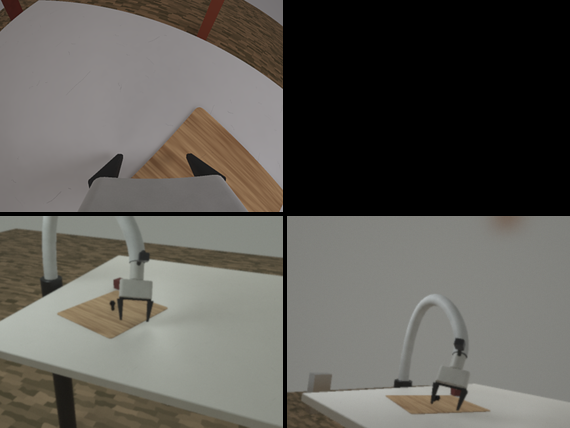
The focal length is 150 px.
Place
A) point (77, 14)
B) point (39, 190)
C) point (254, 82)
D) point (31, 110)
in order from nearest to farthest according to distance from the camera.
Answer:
point (39, 190) → point (31, 110) → point (254, 82) → point (77, 14)

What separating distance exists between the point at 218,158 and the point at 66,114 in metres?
0.231

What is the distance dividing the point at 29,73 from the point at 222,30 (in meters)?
2.207

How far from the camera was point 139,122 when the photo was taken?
0.689 ft

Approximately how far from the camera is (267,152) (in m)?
0.196

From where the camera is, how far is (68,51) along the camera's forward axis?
0.864ft

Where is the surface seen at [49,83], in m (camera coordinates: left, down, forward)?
(0.159, -0.040, 0.230)

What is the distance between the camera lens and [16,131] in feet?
0.622

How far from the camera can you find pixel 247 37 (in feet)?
5.762

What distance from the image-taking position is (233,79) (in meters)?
0.258

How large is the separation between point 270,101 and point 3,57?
24.66 inches

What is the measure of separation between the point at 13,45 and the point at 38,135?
11.20 inches

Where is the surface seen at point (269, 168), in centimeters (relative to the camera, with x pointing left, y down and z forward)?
(-22.1, 10.6, 18.4)

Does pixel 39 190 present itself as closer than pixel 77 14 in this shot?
Yes

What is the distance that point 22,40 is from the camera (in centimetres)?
28.3

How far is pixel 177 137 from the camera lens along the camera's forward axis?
201mm

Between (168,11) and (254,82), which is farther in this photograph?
(168,11)

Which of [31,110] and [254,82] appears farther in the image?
[254,82]

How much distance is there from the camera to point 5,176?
15.6 cm

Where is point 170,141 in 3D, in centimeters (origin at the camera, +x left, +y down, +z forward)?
(-3.8, 4.7, 19.7)

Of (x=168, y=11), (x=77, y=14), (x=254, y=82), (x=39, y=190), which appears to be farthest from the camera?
(x=168, y=11)

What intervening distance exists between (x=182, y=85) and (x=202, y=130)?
0.264ft

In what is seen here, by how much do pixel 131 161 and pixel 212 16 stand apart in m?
1.609
